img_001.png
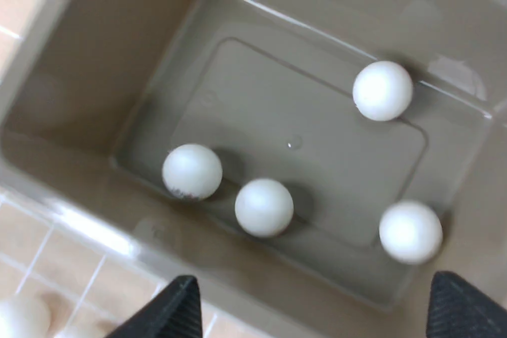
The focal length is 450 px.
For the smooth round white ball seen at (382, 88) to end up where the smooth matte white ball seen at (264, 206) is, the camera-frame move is 0.08 m to the left, 0.08 m down and 0.01 m back.
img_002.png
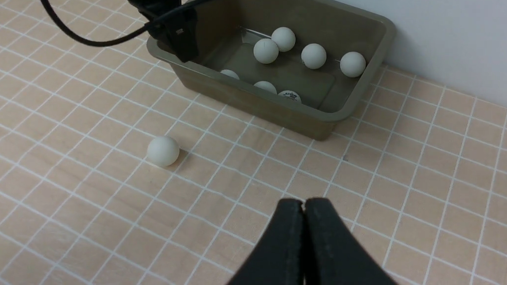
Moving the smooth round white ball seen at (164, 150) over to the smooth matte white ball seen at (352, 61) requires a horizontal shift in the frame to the right.
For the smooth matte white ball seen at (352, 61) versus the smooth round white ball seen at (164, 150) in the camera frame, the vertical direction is up.
